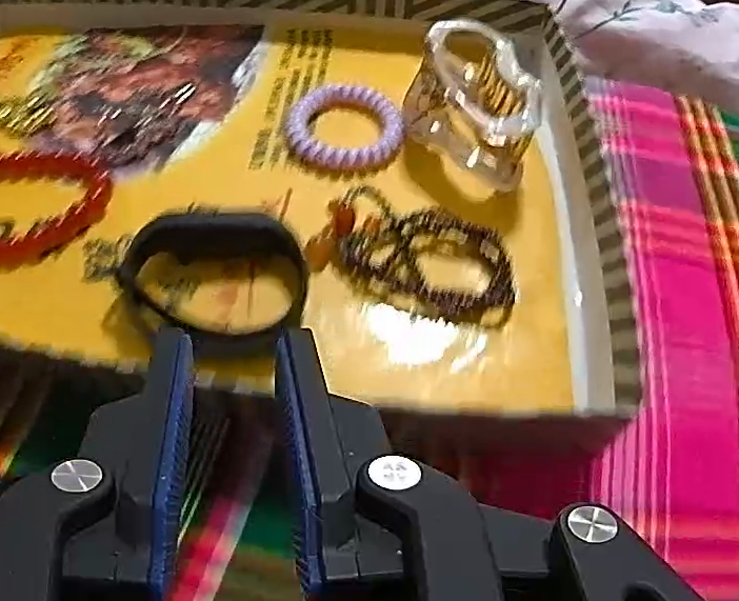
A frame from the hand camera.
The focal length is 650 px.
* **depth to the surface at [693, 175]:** 288 mm
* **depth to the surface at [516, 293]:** 236 mm
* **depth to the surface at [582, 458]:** 198 mm
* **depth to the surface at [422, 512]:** 78 mm
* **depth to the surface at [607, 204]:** 225 mm
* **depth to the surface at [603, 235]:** 226 mm
